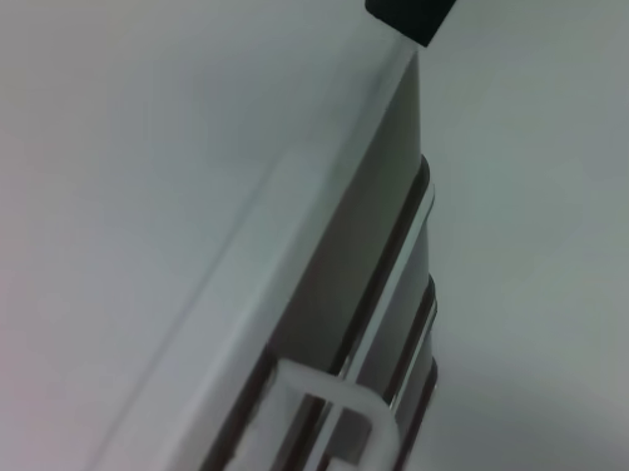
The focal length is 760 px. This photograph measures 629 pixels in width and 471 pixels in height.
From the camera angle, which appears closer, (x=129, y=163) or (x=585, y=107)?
(x=129, y=163)

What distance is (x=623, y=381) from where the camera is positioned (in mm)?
351

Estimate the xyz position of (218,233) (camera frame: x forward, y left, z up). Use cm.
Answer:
(14.7, 1.8, 0.0)

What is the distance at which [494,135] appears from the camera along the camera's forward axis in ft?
1.379

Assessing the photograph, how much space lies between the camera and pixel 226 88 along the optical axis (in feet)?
0.549

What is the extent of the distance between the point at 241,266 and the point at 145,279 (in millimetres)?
18

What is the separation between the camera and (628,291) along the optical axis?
368mm

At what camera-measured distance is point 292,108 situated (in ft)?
0.530

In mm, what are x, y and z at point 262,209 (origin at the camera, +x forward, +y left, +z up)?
(148, 10, 5)

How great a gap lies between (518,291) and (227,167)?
255 millimetres

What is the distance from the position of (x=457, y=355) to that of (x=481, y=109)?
145mm

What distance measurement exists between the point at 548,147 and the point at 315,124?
284 millimetres

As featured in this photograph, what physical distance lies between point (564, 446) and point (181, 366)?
0.260m

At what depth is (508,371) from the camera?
36.2 centimetres

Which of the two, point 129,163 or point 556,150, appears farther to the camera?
point 556,150

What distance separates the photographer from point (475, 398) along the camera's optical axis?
359 millimetres

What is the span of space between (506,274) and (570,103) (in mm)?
112

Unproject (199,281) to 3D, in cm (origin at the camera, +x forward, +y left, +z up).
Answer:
(14.2, 2.1, -0.8)

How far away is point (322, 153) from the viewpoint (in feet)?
0.507

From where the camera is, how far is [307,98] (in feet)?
0.533

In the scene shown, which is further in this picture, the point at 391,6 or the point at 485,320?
the point at 485,320
